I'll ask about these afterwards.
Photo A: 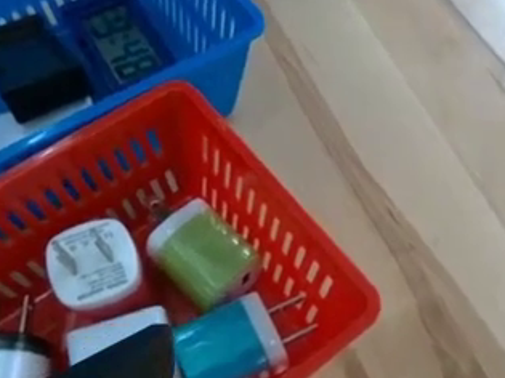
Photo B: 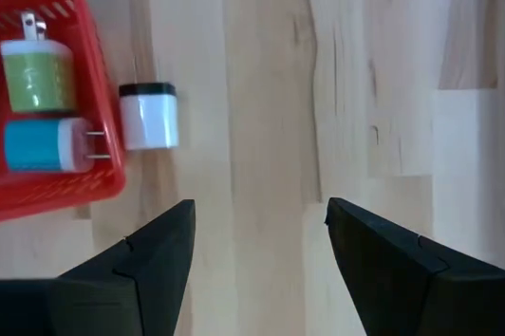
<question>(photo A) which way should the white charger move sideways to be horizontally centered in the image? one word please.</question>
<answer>right</answer>
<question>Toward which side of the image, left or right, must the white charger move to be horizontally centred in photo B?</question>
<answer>right</answer>
